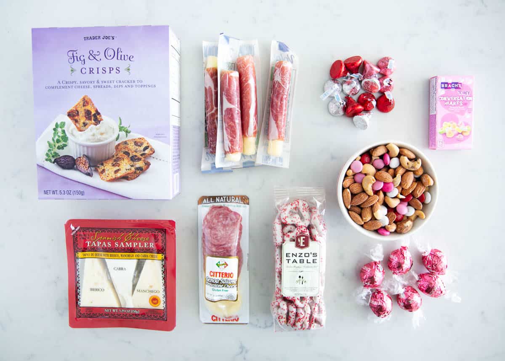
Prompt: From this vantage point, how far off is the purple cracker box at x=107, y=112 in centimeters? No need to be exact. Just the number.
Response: 36

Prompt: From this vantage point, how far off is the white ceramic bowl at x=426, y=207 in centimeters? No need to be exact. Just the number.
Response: 37

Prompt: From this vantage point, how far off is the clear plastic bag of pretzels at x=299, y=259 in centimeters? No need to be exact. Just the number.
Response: 37

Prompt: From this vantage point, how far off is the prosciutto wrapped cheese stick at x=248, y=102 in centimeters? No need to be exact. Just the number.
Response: 37

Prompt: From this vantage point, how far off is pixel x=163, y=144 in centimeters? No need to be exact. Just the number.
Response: 36

